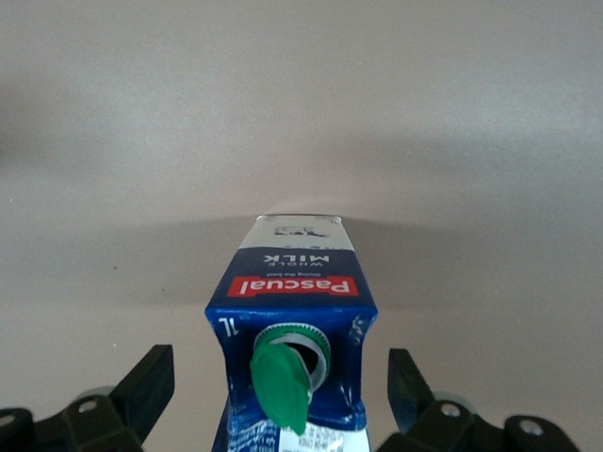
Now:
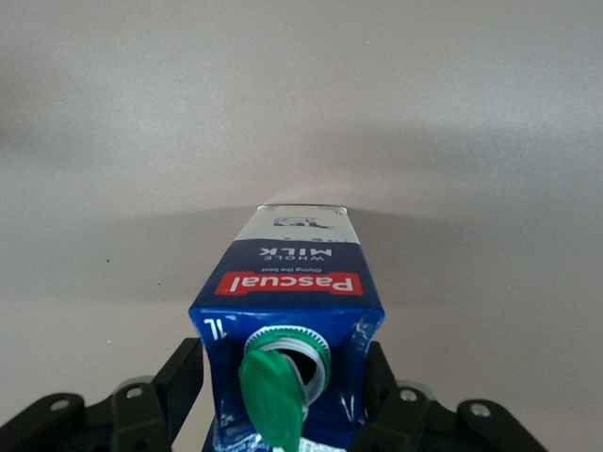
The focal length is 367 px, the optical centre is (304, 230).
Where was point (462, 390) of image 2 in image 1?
[453, 391]
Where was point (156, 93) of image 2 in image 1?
[162, 111]
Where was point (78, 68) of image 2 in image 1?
[90, 87]
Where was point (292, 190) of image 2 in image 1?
[290, 201]
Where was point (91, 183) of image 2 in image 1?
[100, 194]
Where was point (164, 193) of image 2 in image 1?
[169, 204]
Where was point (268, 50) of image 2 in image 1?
[266, 71]
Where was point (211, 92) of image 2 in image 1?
[213, 110]
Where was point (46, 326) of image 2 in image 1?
[55, 330]
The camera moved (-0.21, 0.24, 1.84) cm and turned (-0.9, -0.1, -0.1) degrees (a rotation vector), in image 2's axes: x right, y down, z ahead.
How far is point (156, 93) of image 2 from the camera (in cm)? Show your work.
Same point in image 1: (162, 111)
Lens distortion: small
Corrected for the turn = (162, 111) rotated by (0.9, 0.1, 0.1) degrees = (162, 104)
Shift in y = 104 − 93 = 11 px
Pixels from centre = 104 − 230 = -126 px
Depth = (focal length × move down − pixels from centre × move ahead) / shift = (367 × 0.24 − (-126) × 1.84) / 11 = (88.08 − (-231.84)) / 11 = 319.92 / 11 = 29.1 cm
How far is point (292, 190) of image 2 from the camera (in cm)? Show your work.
Same point in image 1: (290, 201)
Lens distortion: small
Corrected for the turn = (290, 201) rotated by (0.9, 0.1, 0.1) degrees = (291, 195)
Shift in y = 195 − 190 = 5 px, too small to triangulate
Estimated depth ≈ 30.7 cm
